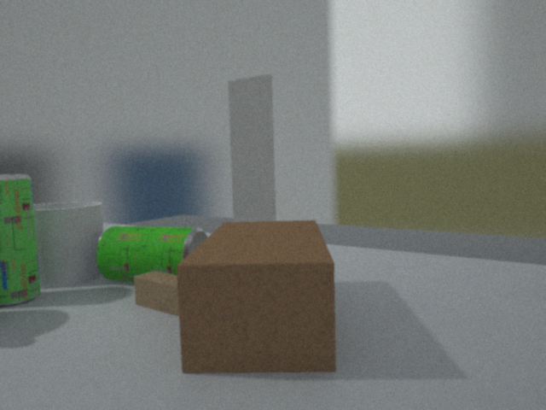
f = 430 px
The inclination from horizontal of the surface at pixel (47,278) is 86°.
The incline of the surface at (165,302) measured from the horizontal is 90°.
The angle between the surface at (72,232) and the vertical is 2°.
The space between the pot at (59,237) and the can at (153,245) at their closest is 16mm.
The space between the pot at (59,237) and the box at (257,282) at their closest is 172mm.
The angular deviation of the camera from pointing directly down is 84°.
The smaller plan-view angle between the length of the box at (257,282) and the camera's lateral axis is 88°.
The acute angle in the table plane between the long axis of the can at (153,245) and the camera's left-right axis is 17°.
